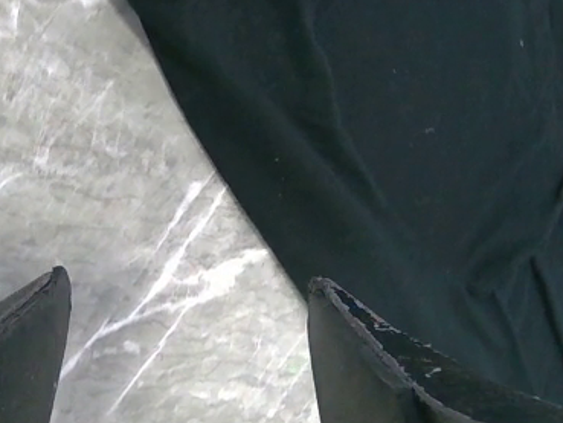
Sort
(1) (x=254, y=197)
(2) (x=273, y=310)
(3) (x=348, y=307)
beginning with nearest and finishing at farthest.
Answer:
(3) (x=348, y=307)
(1) (x=254, y=197)
(2) (x=273, y=310)

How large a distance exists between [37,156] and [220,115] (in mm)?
82

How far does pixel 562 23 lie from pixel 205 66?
0.949 ft

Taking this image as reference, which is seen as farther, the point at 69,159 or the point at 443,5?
the point at 443,5

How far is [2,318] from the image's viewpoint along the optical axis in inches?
4.10

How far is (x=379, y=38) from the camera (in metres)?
0.32

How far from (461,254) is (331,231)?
114 mm

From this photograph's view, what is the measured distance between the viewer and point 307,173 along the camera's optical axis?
29.3 cm

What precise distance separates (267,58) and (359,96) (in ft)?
0.20

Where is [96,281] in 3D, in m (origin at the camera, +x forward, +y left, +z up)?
(0.238, 0.076, -0.029)

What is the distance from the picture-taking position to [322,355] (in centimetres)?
13.3

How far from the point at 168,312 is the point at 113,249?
0.04 m

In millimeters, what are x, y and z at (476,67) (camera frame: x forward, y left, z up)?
(370, -115, 85)

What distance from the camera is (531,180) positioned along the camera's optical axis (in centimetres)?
42.3

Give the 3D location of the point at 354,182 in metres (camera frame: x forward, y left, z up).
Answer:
(0.315, -0.037, 0.015)

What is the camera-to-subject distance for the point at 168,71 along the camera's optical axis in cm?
24.5

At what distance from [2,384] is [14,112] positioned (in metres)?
0.14

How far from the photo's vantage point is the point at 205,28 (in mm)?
249

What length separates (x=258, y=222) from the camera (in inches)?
11.27

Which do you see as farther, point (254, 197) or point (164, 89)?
point (254, 197)

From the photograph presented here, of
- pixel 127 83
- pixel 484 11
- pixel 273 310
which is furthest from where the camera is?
pixel 484 11

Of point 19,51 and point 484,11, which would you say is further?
point 484,11

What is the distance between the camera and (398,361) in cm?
9.3
